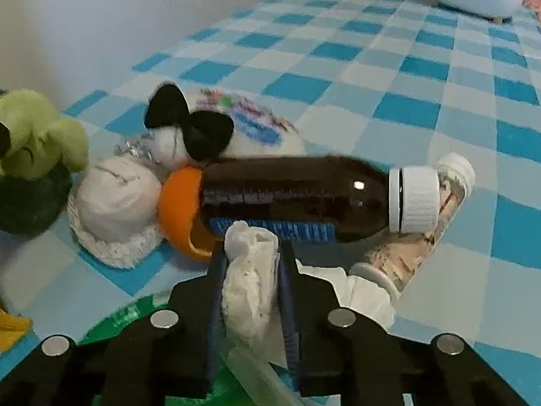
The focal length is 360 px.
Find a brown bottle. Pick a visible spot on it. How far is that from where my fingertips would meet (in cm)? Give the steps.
Where the fingertips would meet: pixel (254, 259), depth ≈ 12.9 cm
Brown bottle: pixel (314, 200), depth ≈ 15.2 cm
Ahead = object depth − fingertip depth = 15.2 − 12.9 = 2.3 cm
Right of the fingertips ≈ 2.6 cm
Down from the fingertips ≈ -2.0 cm
Distance = √(ahead² + right² + down²) = √(2.3² + 2.6² + (-2.0)²) = 4.0 cm
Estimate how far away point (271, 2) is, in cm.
65.5
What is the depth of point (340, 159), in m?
0.163
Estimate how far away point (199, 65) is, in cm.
42.6
